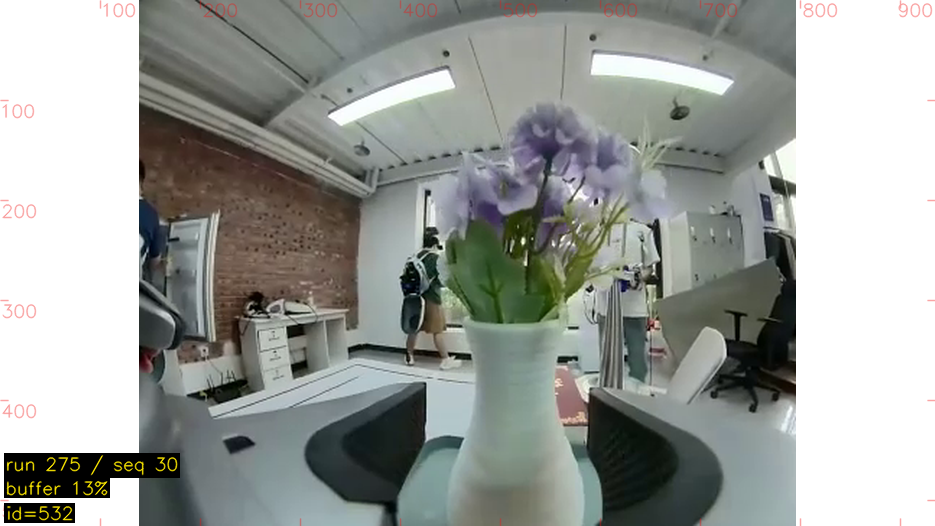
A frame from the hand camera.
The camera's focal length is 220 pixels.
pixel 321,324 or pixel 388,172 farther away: Pixel 388,172.
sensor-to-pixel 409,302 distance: 2.47 m.
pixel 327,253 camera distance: 3.05 m.
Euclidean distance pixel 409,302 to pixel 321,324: 1.10 m.
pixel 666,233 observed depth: 2.14 m.
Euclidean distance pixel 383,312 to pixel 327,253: 1.22 m.
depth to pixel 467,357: 2.73 m.
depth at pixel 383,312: 3.32 m.
